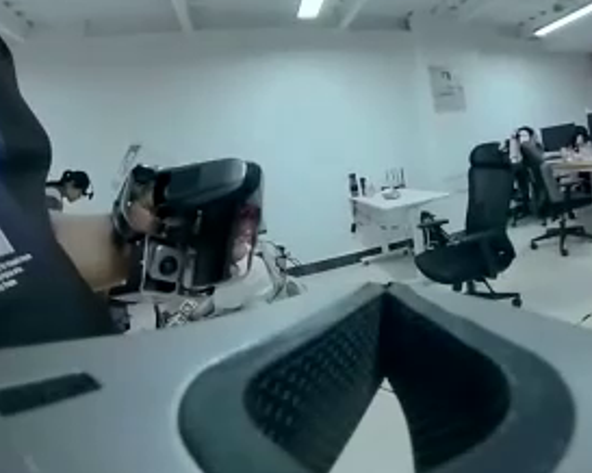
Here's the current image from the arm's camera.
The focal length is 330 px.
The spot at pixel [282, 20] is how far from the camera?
about 3.17 metres
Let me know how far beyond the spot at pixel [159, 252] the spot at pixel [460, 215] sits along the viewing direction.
about 3.40 metres
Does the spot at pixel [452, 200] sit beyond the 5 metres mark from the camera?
no
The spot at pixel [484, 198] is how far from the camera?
about 1.95 metres
